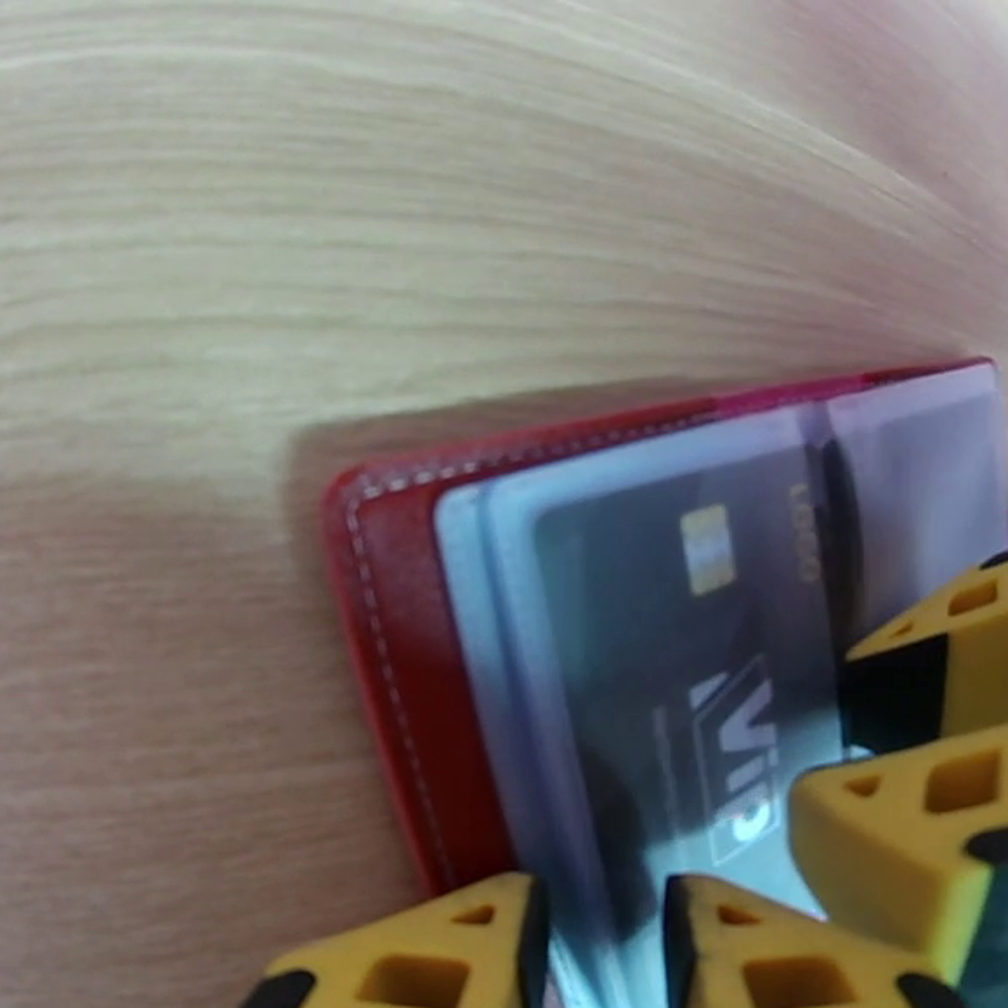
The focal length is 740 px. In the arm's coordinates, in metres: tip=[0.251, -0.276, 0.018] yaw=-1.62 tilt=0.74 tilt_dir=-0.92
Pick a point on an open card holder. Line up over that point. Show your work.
Open card holder: at (387, 623)
Going straight down, the gripper lands at: (602, 893)
Error right in the picture ≈ -0.027 m
Error up in the picture ≈ 0.039 m
Picture right, in the arm's axes = (cos(yaw), sin(yaw)) = (cos(-1.62), sin(-1.62)) = (-0.049, -0.999)
Picture up, in the arm's axes = (-sin(yaw), cos(yaw)) = (0.999, -0.049)
Move = error right × picture right + error up × picture up = -0.027 × (-0.049, -0.999) + 0.039 × (0.999, -0.049) = (0.040, 0.025) m
New position = tip + move = (0.251, -0.276) + (0.040, 0.025) = (0.291, -0.251) m
Length of the move = √(0.040² + 0.025²) = 0.047 m
Lined up before the move (within 0.02 m)? 0.047 ≥ 0.02, so no
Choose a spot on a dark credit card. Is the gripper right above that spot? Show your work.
Dark credit card: at (674, 675)
Going straight down, the gripper lands at: (602, 893)
Error right in the picture ≈ 0.011 m
Error up in the picture ≈ 0.031 m
Picture right, in the arm's axes = (cos(yaw), sin(yaw)) = (cos(-1.62), sin(-1.62)) = (-0.049, -0.999)
Picture up, in the arm's axes = (-sin(yaw), cos(yaw)) = (0.999, -0.049)
Move = error right × picture right + error up × picture up = 0.011 × (-0.049, -0.999) + 0.031 × (0.999, -0.049) = (0.030, -0.013) m
New position = tip + move = (0.251, -0.276) + (0.030, -0.013) = (0.281, -0.289) m
Length of the move = √(0.030² + (-0.013)²) = 0.033 m
Lined up (within 0.02 m)? 0.033 ≥ 0.02, so no
